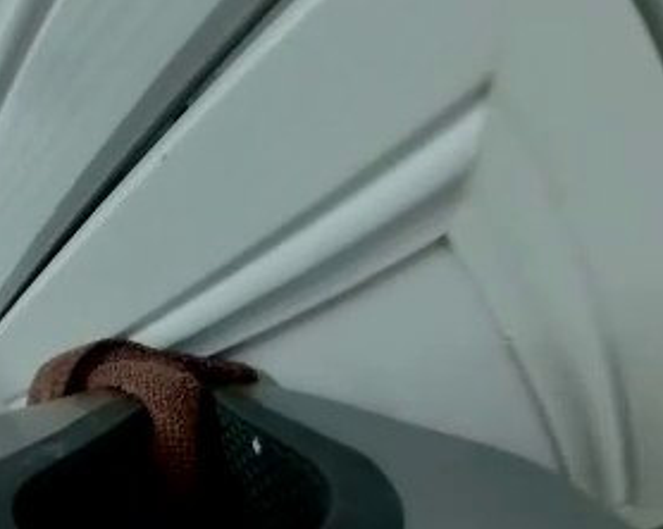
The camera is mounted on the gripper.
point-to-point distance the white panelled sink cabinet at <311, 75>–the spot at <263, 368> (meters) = 0.072
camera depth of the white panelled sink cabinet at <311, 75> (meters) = 0.050
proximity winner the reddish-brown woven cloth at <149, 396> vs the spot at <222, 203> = spot at <222, 203>
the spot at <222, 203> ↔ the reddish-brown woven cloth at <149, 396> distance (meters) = 0.063
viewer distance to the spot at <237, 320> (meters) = 0.079
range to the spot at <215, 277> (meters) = 0.071
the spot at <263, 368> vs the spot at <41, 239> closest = spot at <41, 239>
